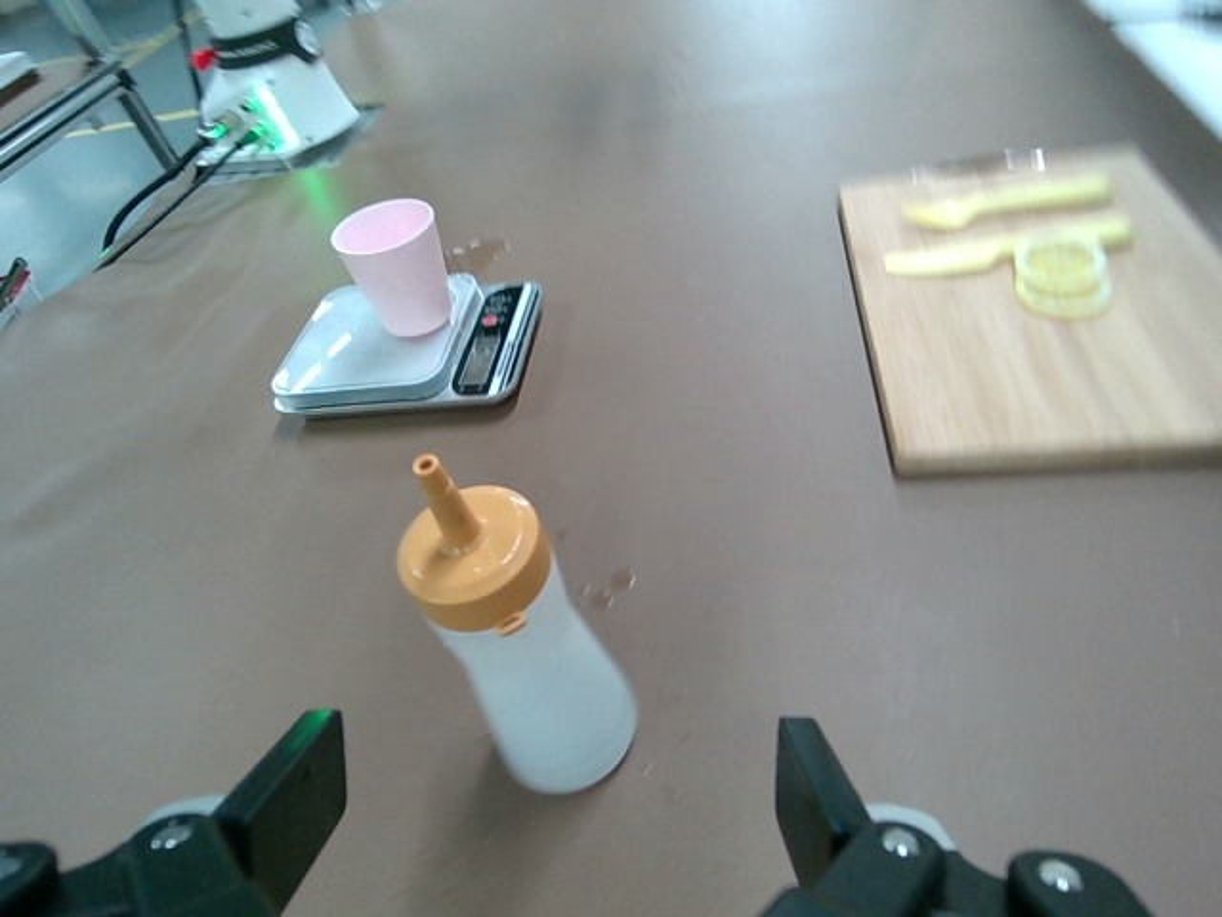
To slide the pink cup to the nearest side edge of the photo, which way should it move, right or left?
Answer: left
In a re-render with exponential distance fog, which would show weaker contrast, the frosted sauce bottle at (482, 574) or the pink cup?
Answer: the pink cup
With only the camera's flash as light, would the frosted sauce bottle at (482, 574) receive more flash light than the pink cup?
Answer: yes
